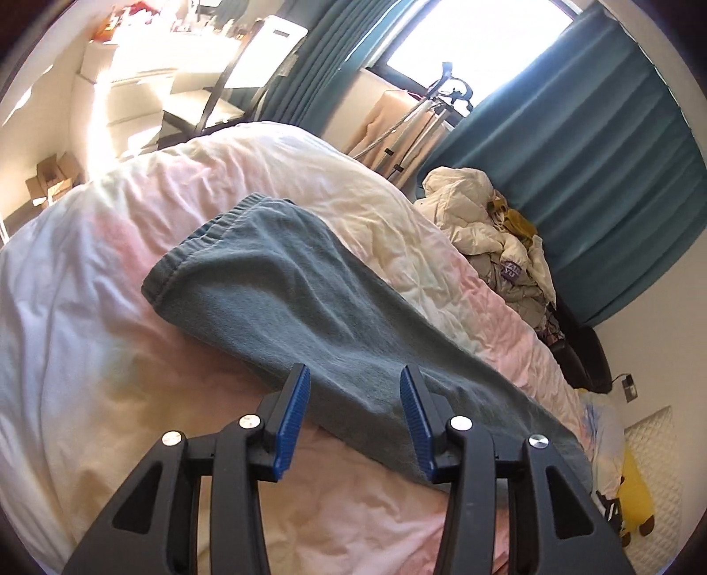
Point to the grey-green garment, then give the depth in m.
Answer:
(287,283), 0.239 m

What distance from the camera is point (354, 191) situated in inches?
18.76

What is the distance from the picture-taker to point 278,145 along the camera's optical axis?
42.4 cm

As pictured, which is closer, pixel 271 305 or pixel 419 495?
pixel 271 305

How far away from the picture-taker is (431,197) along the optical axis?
3.496ft

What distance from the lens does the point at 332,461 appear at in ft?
0.743

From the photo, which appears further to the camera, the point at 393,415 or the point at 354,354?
the point at 354,354

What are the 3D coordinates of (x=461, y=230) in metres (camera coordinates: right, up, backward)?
(0.444, 0.298, -1.019)

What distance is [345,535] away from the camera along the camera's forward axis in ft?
0.612

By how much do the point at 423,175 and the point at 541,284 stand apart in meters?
0.843

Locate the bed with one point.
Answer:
(89, 310)

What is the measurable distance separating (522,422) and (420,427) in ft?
1.601

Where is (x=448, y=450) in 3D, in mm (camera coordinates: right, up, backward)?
(30, -46, -72)

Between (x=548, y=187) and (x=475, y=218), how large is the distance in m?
0.631

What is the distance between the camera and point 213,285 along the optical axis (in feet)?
0.608

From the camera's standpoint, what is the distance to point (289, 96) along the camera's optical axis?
124.0cm

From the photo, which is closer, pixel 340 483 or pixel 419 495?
pixel 340 483

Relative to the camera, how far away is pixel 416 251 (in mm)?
518

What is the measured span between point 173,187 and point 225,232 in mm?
150
